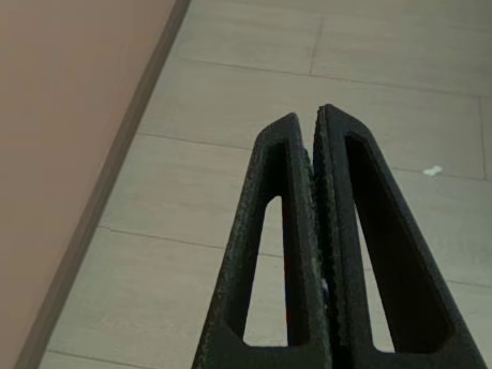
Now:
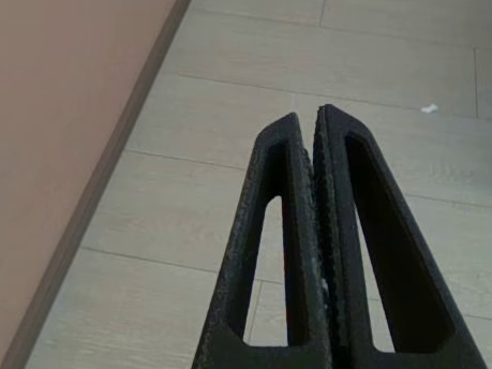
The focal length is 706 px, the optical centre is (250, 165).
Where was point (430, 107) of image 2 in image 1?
[433, 169]
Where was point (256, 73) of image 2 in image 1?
[243, 132]
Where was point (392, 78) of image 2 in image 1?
[392, 135]
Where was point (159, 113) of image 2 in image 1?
[135, 182]
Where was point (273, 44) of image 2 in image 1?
[261, 97]
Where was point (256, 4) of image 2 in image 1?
[242, 51]
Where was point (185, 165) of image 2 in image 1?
[165, 246]
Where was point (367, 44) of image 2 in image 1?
[363, 95]
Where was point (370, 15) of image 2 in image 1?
[366, 60]
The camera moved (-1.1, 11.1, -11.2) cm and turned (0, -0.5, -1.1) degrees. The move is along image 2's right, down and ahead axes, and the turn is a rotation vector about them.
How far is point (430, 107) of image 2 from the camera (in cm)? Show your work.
In image 1: (433, 169)
Lens distortion: small
Corrected for the turn = (433, 169) rotated by (0, 0.5, 1.1) degrees = (439, 173)
Disparity in y = 173 - 107 = 66 px
Pixels from centre = 173 - 165 = 8 px
Depth = (focal length * move down - pixels from centre * move ahead) / disparity = (706 * 11.1 - 8 * (-11.2)) / 66 = (7836.6 - (-89.6)) / 66 = 7926.2 / 66 = 120.1 cm
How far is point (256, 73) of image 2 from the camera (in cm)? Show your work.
In image 1: (243, 132)
Lens distortion: small
Corrected for the turn = (243, 132) rotated by (0, 0.5, 1.1) degrees = (250, 132)
Disparity in y = 132 - 73 = 59 px
Pixels from centre = 132 - 165 = -33 px
Depth = (focal length * move down - pixels from centre * move ahead) / disparity = (706 * 11.1 - (-33) * (-11.2)) / 59 = (7836.6 - 369.6) / 59 = 7467 / 59 = 126.6 cm
